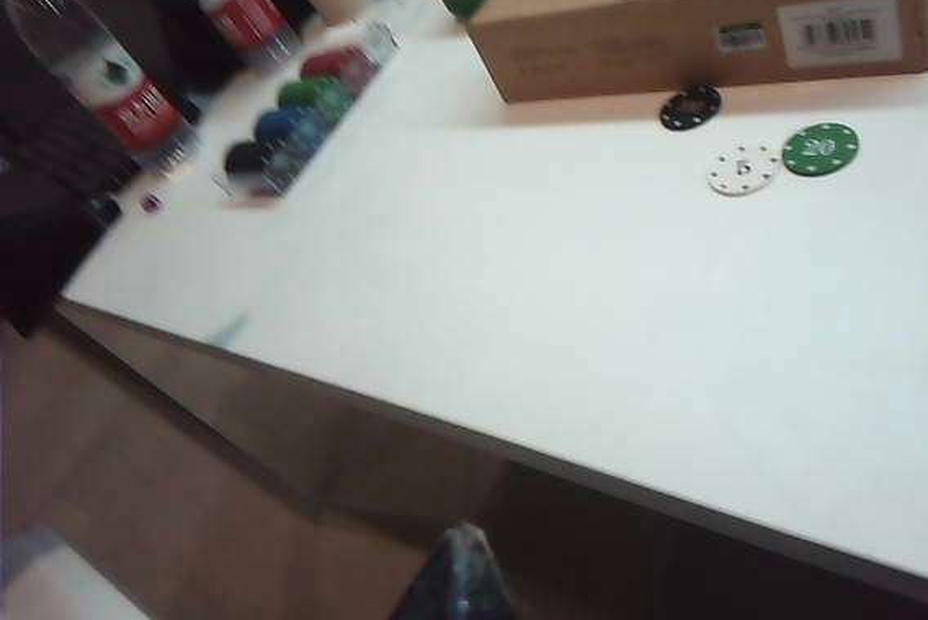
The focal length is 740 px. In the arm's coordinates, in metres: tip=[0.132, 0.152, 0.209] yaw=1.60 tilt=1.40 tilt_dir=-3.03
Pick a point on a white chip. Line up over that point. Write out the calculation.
White chip: at (745, 167)
Spot straight below the gripper: below the image
Error right in the image ≈ 0.047 m
Error up in the image ≈ 0.292 m
Image right, in the arm's axes = (cos(yaw), sin(yaw)) = (cos(1.60), sin(1.60)) = (-0.029, 1.000)
Image up, in the arm's axes = (-sin(yaw), cos(yaw)) = (-1.000, -0.029)
Move = error right × image right + error up × image up = 0.047 × (-0.029, 1.000) + 0.292 × (-1.000, -0.029) = (-0.293, 0.039) m
New position = tip + move = (0.132, 0.152) + (-0.293, 0.039) = (-0.161, 0.191) m
Length of the move = √((-0.293)² + 0.039²) = 0.296 m
Lined up before the move (within 0.02 m)? 0.296 ≥ 0.02, so no
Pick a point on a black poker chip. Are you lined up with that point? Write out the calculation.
Black poker chip: at (688, 107)
Spot straight below the gripper: below the image
Error right in the image ≈ 0.025 m
Error up in the image ≈ 0.362 m
Image right, in the arm's axes = (cos(yaw), sin(yaw)) = (cos(1.60), sin(1.60)) = (-0.029, 1.000)
Image up, in the arm's axes = (-sin(yaw), cos(yaw)) = (-1.000, -0.029)
Move = error right × image right + error up × image up = 0.025 × (-0.029, 1.000) + 0.362 × (-1.000, -0.029) = (-0.363, 0.015) m
New position = tip + move = (0.132, 0.152) + (-0.363, 0.015) = (-0.231, 0.167) m
Length of the move = √((-0.363)² + 0.015²) = 0.363 m
Lined up (within 0.02 m)? 0.363 ≥ 0.02, so no
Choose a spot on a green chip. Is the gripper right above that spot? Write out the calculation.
Green chip: at (819, 151)
Spot straight below the gripper: below the image
Error right in the image ≈ 0.084 m
Error up in the image ≈ 0.284 m
Image right, in the arm's axes = (cos(yaw), sin(yaw)) = (cos(1.60), sin(1.60)) = (-0.029, 1.000)
Image up, in the arm's axes = (-sin(yaw), cos(yaw)) = (-1.000, -0.029)
Move = error right × image right + error up × image up = 0.084 × (-0.029, 1.000) + 0.284 × (-1.000, -0.029) = (-0.286, 0.076) m
New position = tip + move = (0.132, 0.152) + (-0.286, 0.076) = (-0.154, 0.228) m
Length of the move = √((-0.286)² + 0.076²) = 0.296 m
Lined up (within 0.02 m)? 0.296 ≥ 0.02, so no
